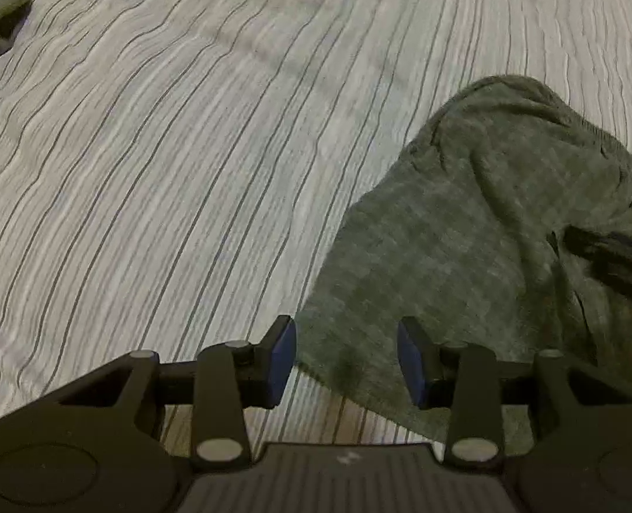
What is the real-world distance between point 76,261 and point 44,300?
28 millimetres

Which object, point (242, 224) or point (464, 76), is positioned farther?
point (464, 76)

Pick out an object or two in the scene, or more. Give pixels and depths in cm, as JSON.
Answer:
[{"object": "bed", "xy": [180, 111], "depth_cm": 25.0}, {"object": "grey-green checked garment", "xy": [479, 222], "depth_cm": 25.7}]

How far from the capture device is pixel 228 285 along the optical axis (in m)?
0.220

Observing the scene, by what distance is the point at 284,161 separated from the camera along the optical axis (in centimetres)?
25.4

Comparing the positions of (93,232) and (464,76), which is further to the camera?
(464,76)

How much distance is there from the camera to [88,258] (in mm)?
208

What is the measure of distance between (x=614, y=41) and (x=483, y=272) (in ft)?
1.335

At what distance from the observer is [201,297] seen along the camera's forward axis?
215 millimetres

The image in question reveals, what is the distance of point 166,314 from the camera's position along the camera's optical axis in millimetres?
208

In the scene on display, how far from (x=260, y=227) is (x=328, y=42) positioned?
0.161 m

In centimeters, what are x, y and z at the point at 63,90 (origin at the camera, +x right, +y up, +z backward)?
(-16.6, 10.3, -23.5)

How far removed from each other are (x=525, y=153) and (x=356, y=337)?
186 millimetres

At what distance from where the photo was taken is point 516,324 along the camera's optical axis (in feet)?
0.776

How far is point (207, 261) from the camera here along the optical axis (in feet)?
0.730

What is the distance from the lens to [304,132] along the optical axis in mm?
265

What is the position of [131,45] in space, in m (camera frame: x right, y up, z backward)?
(-0.131, 0.143, -0.258)
